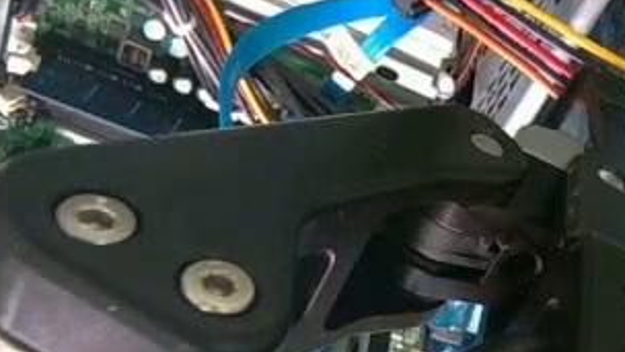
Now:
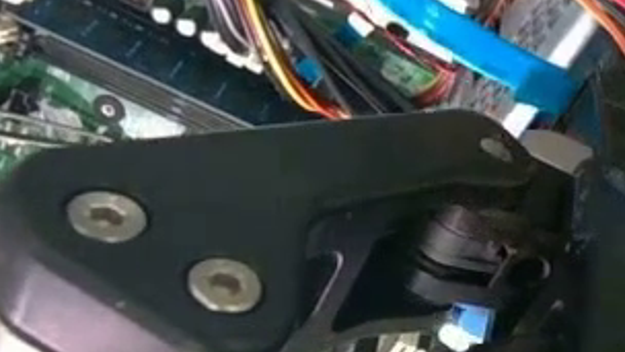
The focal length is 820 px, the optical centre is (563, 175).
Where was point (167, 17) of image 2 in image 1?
[164, 77]
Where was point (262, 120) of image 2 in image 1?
hidden
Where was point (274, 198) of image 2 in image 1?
on the gripper
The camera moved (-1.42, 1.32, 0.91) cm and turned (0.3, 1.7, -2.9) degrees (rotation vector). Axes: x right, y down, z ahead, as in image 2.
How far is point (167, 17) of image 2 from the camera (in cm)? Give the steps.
Match in image 1: (164, 77)
Lens distortion: small
With the camera's turn undone = (164, 77) rotated by (-0.3, -1.7, 2.9) degrees = (139, 59)
Disparity in y = 59 - 17 = 42 px
Pixels from centre = 59 - 175 = -116 px
Depth = (focal length * move down - pixels from centre * move ahead) / disparity = (820 * 1.32 - (-116) * 0.91) / 42 = (1082.4 - (-105.56)) / 42 = 1187.96 / 42 = 28.3 cm
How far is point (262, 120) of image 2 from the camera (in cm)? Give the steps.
Match in image 1: hidden, so can't triangulate
Depth ≈ 29.5 cm
